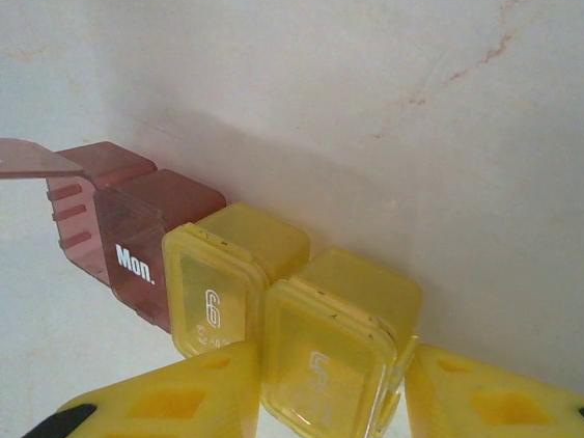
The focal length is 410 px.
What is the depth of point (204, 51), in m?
0.119
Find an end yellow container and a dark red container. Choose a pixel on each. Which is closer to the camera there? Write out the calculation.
End yellow container: at (330, 366), depth: about 8.0 cm
Dark red container: at (140, 242), depth: about 10.2 cm
Compare the depths: 8.0 < 10.2
Closer to the camera: end yellow container
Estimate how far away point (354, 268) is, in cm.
9.1
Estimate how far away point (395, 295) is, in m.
0.084
